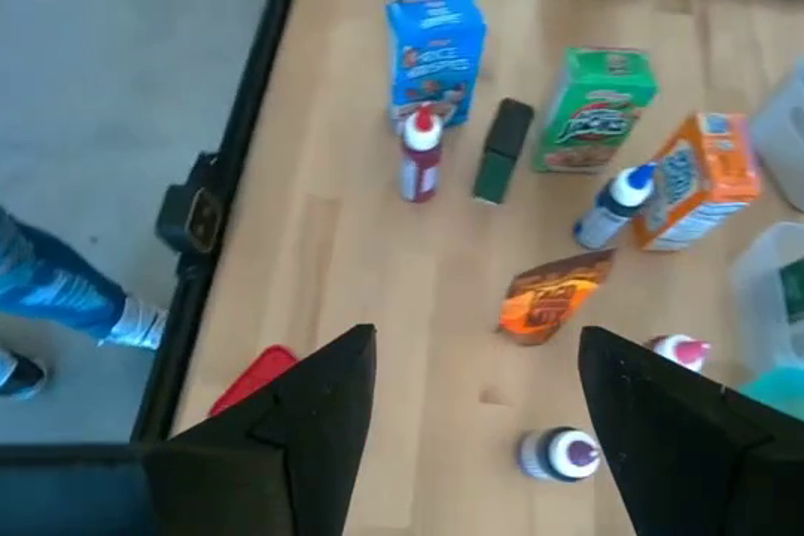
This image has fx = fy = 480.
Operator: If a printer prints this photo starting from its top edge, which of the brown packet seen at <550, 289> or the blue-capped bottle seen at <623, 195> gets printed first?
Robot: the blue-capped bottle
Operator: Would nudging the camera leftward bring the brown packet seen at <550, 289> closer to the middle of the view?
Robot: no
